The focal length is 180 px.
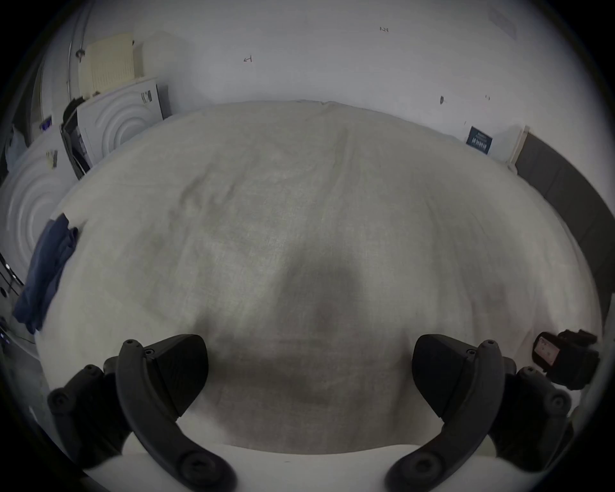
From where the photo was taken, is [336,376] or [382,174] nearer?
[336,376]

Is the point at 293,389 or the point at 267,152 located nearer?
the point at 293,389

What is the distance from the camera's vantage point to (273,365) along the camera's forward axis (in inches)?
2.96

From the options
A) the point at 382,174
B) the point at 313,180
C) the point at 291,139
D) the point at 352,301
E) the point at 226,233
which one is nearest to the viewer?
the point at 352,301

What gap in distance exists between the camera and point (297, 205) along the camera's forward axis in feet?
0.478

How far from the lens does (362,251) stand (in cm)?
12.1

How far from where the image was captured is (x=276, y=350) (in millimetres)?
80

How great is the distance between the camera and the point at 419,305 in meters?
0.097

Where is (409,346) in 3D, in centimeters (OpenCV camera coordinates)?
(5.7, 5.6, 8.2)

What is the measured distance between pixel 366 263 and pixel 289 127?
0.969ft

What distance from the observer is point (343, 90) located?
649 mm

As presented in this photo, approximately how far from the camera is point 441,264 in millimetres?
117

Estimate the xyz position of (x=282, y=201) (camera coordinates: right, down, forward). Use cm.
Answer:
(-2.1, -3.7, 14.8)

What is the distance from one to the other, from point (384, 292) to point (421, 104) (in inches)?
39.71

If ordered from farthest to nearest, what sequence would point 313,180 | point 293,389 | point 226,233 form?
point 313,180, point 226,233, point 293,389

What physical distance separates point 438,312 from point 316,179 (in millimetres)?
154

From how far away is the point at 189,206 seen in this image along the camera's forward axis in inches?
5.58

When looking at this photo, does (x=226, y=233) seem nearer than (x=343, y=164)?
Yes

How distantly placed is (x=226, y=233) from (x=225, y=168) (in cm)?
10.4

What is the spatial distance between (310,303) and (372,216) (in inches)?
3.55

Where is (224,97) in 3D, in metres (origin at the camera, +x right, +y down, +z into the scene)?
(-0.474, -0.846, 0.729)

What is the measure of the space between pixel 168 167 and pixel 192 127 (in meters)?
0.272

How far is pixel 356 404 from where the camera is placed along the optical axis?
64 mm
